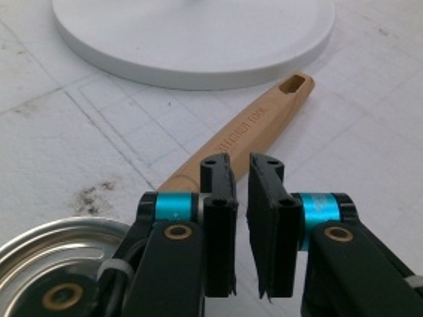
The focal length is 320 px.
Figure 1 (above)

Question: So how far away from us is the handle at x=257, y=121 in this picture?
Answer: 5.9 inches

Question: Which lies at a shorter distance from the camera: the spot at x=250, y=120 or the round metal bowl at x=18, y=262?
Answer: The round metal bowl at x=18, y=262

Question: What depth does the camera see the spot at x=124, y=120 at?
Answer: 6.7 inches

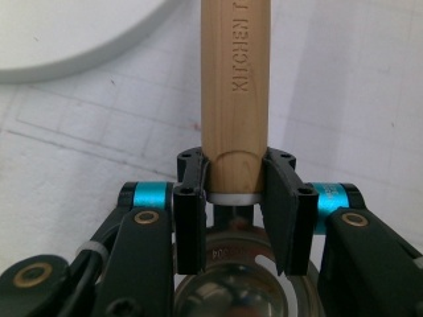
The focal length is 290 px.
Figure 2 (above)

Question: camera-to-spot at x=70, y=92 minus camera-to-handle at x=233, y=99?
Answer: 2.7 inches

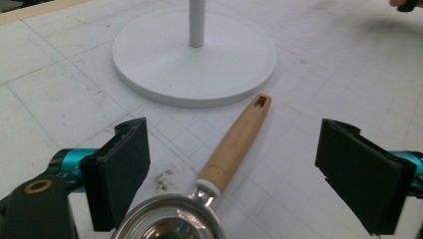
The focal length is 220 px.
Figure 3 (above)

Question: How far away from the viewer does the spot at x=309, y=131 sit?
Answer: 8.3 inches

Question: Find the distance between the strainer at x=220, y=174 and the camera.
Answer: 6.1 inches

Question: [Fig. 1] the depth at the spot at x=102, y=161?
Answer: 6.0 inches

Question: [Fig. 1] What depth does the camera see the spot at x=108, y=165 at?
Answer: 6.0 inches

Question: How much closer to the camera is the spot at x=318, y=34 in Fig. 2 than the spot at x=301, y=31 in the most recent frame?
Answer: 7.6 inches

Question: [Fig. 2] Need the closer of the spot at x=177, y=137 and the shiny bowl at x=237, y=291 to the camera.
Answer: The shiny bowl at x=237, y=291

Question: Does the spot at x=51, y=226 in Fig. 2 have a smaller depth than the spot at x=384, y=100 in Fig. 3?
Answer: Yes

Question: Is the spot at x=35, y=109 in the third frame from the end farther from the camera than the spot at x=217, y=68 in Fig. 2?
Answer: Yes

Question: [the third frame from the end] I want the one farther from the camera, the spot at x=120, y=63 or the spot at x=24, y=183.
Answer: The spot at x=120, y=63

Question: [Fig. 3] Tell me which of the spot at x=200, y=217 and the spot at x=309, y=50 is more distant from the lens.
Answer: The spot at x=309, y=50

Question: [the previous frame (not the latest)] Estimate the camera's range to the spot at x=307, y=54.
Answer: 6.0 inches

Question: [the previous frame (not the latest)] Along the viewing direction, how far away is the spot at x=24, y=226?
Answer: 5.3 inches

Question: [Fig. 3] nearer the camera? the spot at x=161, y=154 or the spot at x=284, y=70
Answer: The spot at x=161, y=154

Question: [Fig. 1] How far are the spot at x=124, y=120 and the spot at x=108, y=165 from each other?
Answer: 1.2 inches

